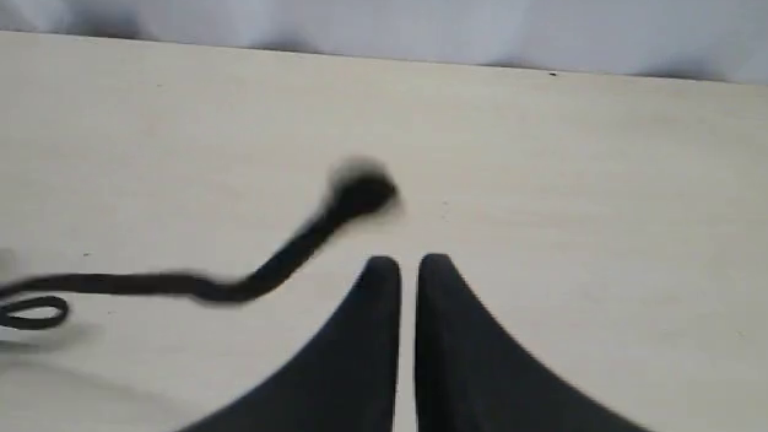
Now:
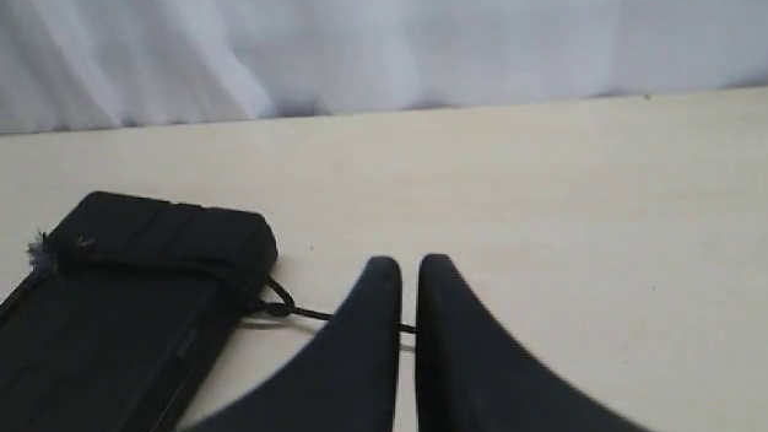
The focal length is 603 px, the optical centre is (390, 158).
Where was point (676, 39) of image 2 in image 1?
[601, 13]
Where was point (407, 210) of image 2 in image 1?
[232, 213]
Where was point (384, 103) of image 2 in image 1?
[228, 35]
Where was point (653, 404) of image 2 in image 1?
out of view
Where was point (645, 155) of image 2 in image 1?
[539, 163]
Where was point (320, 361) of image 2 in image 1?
on the gripper
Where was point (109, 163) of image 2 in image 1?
out of view
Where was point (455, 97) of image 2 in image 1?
[322, 41]
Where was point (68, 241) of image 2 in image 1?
out of view
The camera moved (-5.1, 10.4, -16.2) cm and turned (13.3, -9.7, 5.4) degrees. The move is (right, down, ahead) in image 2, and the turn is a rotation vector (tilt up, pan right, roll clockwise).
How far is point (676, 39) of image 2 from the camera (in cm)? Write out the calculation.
Same point in image 1: (601, 13)
Lens distortion: small
With the camera's turn undone = (601, 13) rotated by (-13.3, 9.7, -5.4) degrees = (706, 126)
Parallax in y = 126 - 39 = 87 px
Pixels from centre = 126 - 158 = -32 px
Depth = (focal length * move down - pixels from centre * move ahead) / parallax = (603 * 10.4 - (-32) * (-16.2)) / 87 = (6271.2 - 518.4) / 87 = 5752.8 / 87 = 66.1 cm
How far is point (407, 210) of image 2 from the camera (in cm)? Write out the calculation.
Same point in image 1: (232, 213)
Lens distortion: small
With the camera's turn undone = (232, 213) rotated by (-13.3, 9.7, -5.4) degrees = (345, 367)
Parallax in y = 367 - 210 = 157 px
Pixels from centre = 367 - 158 = 209 px
Depth = (focal length * move down - pixels from centre * move ahead) / parallax = (603 * 10.4 - 209 * (-16.2)) / 157 = (6271.2 - (-3385.8)) / 157 = 9657 / 157 = 61.5 cm
